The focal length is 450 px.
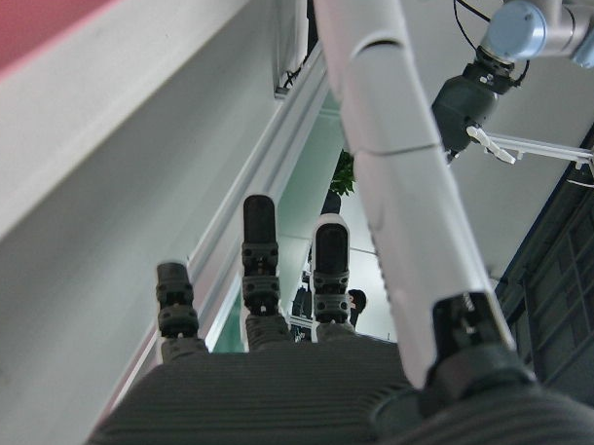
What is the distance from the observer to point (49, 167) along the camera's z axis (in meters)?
0.402

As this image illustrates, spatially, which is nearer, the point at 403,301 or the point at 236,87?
the point at 403,301

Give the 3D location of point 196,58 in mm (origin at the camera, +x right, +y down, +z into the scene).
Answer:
(-144, -234, 647)

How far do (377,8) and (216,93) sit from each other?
27.39 inches

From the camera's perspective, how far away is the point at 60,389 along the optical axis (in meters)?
0.485

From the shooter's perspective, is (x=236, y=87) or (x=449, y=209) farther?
(x=236, y=87)

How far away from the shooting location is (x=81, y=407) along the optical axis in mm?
534

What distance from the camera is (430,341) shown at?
8.0 centimetres

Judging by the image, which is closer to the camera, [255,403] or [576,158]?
[255,403]

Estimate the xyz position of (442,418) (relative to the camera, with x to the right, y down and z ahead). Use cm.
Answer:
(2.3, 3.0, 6.9)

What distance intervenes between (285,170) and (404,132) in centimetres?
37.9

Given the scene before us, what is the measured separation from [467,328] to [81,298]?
1.610 feet

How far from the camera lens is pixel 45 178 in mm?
399

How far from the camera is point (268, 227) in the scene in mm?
210

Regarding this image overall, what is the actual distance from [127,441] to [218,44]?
0.717m

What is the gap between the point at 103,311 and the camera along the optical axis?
538 millimetres

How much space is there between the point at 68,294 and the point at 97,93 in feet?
0.674

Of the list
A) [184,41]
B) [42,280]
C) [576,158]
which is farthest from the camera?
[576,158]

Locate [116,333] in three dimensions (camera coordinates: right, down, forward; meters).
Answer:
(-0.232, 0.142, 0.579)

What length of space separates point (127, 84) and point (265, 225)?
36.3 cm

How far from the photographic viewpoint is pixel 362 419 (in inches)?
3.18

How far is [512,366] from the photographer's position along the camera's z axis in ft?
0.242

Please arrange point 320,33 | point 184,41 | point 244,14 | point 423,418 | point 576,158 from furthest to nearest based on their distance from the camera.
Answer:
point 576,158
point 244,14
point 184,41
point 320,33
point 423,418
